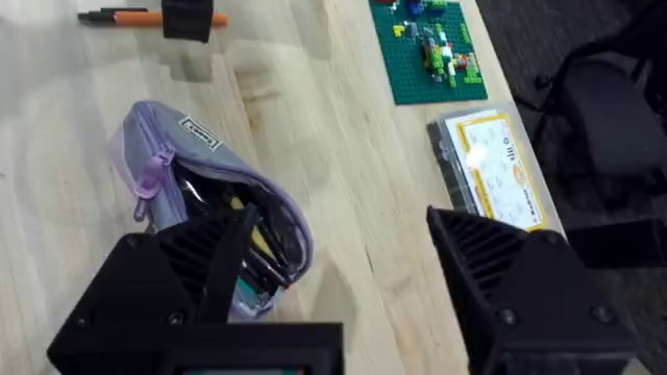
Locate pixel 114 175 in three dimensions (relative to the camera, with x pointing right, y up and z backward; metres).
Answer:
(-0.213, 0.006, -0.362)

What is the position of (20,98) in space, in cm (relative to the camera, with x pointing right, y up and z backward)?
(-29.1, 7.7, -34.9)

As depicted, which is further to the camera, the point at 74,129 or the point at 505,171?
the point at 505,171

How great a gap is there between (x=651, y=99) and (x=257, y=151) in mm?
1964

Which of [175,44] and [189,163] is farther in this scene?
[175,44]

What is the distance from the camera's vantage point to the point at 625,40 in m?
1.21

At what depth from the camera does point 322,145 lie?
0.45 metres

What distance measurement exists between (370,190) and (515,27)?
1.88m

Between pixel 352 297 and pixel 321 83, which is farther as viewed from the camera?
pixel 321 83

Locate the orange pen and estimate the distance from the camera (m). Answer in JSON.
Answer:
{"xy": [124, 17], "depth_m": 0.391}

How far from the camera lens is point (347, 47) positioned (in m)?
0.50

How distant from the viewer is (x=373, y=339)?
0.41 meters

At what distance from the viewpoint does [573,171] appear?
75.23 inches

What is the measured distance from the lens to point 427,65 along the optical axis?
52.2 cm

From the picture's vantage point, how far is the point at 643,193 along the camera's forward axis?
2034 mm

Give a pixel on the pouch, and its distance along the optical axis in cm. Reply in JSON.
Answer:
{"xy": [229, 166], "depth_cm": 31.8}

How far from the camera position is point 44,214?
33.4 cm

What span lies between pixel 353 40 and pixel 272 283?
330 millimetres

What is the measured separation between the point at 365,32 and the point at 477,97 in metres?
0.19
